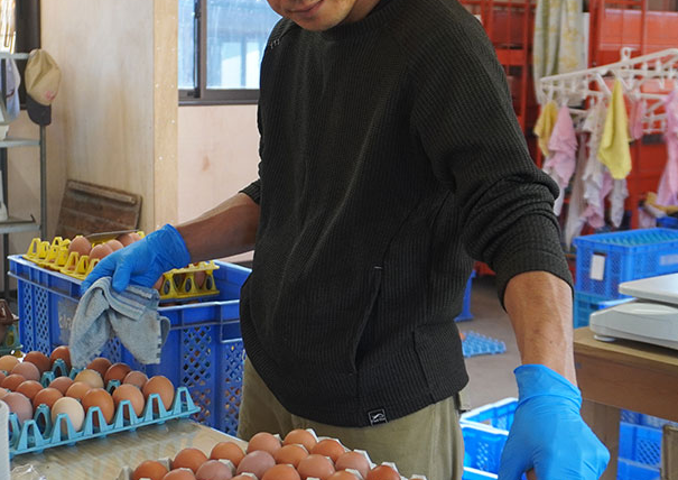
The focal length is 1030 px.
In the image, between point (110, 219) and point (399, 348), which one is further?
point (110, 219)

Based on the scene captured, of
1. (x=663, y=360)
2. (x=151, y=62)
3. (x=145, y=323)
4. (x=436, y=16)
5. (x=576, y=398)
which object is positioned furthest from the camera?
(x=151, y=62)

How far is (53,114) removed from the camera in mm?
5934

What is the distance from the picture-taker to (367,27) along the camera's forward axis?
5.40 feet

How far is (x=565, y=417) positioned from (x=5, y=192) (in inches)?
202

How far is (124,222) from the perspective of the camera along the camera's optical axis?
5104 mm

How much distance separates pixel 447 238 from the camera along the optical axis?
1.60m

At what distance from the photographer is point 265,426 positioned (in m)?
1.89

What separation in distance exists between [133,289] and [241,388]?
1.27 ft

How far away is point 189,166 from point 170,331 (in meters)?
4.46

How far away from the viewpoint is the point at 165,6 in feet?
16.0

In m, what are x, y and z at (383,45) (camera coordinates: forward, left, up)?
(1.61, -0.07, 0.31)

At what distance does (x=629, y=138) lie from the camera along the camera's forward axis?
605cm

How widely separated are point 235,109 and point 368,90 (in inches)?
200

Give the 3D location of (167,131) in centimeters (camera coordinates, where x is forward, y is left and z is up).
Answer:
(503, 84, 53)

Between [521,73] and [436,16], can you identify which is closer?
[436,16]

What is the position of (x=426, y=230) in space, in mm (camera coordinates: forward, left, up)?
(1601, -135, 15)

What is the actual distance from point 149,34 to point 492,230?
12.5 feet

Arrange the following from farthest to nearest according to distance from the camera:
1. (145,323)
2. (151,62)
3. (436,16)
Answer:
(151,62)
(145,323)
(436,16)

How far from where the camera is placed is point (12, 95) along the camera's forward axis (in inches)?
223

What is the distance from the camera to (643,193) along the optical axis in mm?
6555

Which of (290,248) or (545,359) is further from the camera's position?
(290,248)

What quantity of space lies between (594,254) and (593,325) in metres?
2.15
